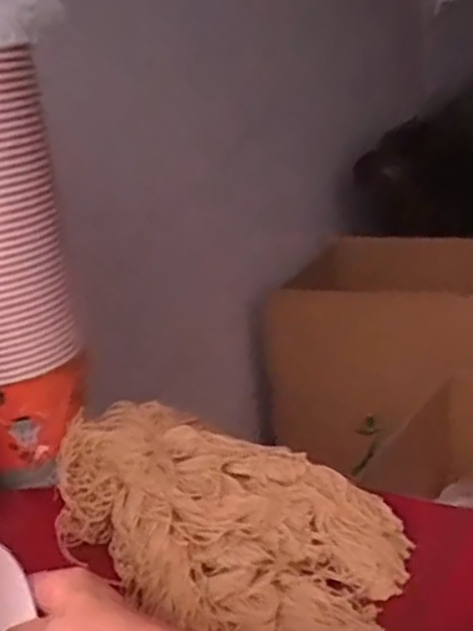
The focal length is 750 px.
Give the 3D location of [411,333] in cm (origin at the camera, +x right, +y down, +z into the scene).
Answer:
(37.9, 4.2, 164.2)

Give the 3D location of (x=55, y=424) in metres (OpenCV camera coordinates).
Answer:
(-0.186, 0.113, 0.757)

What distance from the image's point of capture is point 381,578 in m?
0.59

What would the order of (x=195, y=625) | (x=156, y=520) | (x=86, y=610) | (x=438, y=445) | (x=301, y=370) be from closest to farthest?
(x=86, y=610) < (x=195, y=625) < (x=156, y=520) < (x=438, y=445) < (x=301, y=370)

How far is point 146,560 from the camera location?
57.0 cm

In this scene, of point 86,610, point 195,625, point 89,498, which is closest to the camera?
point 86,610

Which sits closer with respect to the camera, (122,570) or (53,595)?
(53,595)

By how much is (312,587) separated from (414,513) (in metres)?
0.15

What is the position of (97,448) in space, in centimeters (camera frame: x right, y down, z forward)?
(-12.9, 12.4, 68.4)

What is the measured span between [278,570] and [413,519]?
158mm

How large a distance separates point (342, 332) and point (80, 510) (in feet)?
3.84

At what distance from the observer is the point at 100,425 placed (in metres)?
0.73

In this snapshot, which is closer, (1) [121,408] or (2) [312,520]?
(2) [312,520]

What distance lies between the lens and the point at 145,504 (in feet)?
2.01

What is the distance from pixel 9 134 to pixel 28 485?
1.176 ft

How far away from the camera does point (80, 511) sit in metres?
0.66

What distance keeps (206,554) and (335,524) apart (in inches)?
4.56

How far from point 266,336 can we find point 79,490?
120.9 cm

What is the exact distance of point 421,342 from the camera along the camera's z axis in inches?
65.16

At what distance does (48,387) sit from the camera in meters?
0.74

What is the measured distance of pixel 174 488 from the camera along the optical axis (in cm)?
61.9

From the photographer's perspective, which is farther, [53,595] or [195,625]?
[195,625]

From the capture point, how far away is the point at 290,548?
0.59m
